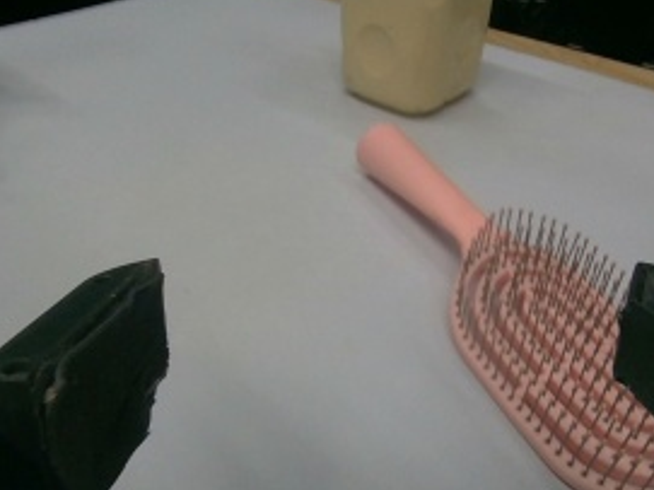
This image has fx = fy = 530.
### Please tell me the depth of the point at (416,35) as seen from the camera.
320 mm

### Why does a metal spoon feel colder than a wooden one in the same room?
Metal conducts heat away from your hand faster than wood does.

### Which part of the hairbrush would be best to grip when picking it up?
The smooth handle

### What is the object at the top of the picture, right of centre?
It is a pale yellow, block-like object with rounded edges and a round dent in its side, and its top is out of view.

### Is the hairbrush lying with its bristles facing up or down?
The hairbrush is lying with its bristles facing up.

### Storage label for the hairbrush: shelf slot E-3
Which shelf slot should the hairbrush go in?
The hairbrush should go in shelf slot E-3.

